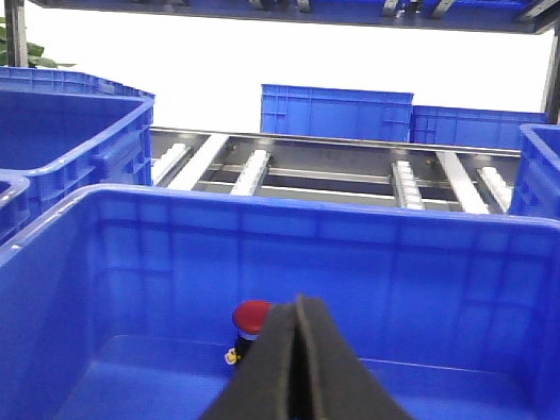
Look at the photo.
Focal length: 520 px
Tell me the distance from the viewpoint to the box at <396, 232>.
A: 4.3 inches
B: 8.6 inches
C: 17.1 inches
C: 17.1 inches
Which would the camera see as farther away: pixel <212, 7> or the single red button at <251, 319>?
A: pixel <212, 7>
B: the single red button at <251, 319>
A: pixel <212, 7>
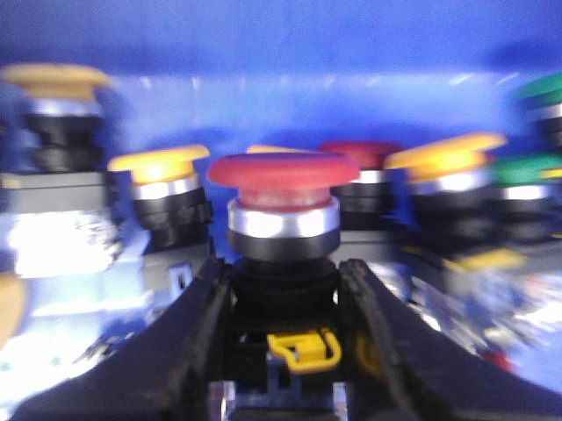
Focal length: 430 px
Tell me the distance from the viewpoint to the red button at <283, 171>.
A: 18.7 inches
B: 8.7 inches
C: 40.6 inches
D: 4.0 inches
D: 4.0 inches
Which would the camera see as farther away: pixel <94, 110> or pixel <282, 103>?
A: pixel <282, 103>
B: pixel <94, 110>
A: pixel <282, 103>
